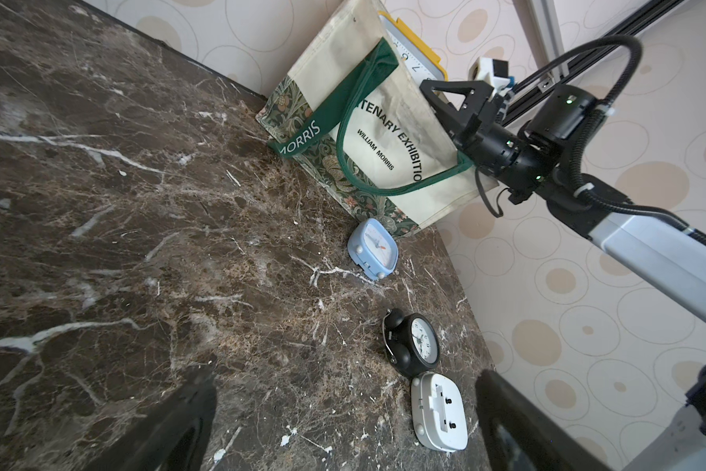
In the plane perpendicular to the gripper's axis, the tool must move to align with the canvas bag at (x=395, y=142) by 2.8 inches right and 1.0 inches up.
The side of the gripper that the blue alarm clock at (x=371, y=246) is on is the right.
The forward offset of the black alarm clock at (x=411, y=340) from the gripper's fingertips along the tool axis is 8.8 inches.
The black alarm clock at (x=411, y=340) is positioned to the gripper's right.
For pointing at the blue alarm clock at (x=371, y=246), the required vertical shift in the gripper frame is down.
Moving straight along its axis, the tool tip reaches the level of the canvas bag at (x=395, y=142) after 13.0 inches.
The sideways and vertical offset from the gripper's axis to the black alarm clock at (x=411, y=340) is 3.8 inches right and 8.8 inches down.
